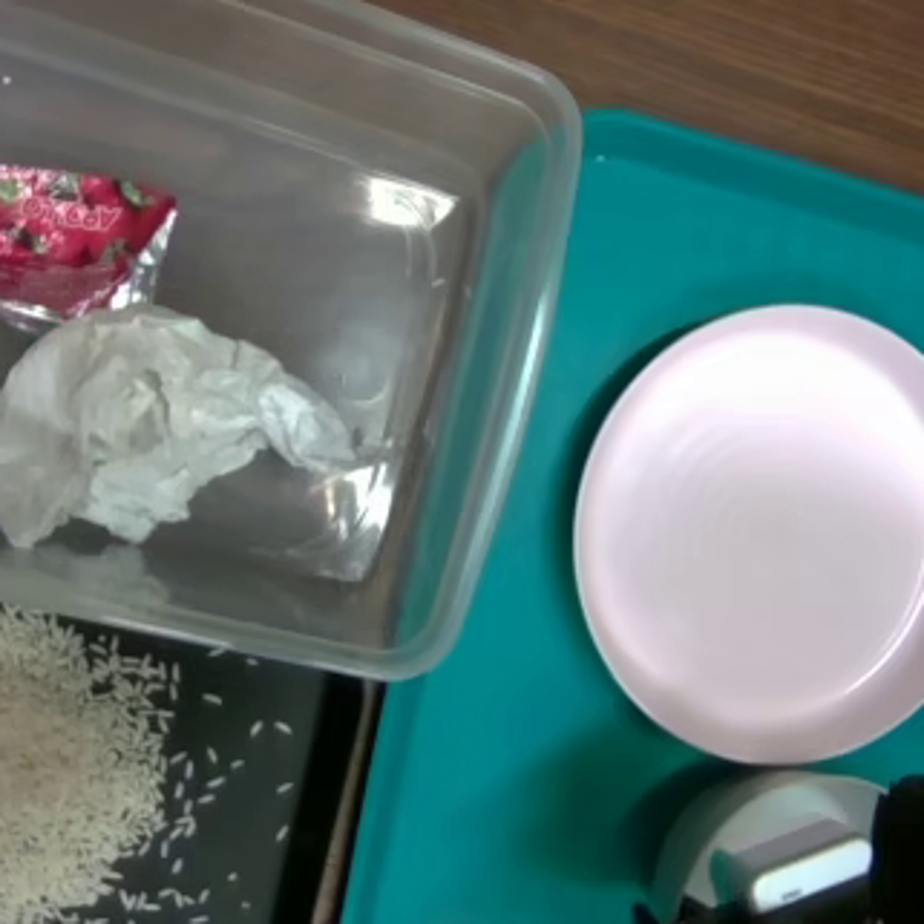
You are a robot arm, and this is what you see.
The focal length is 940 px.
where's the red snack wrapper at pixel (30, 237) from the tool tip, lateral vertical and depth left by 14.1 cm; up by 0.5 cm; forward by 25.9 cm
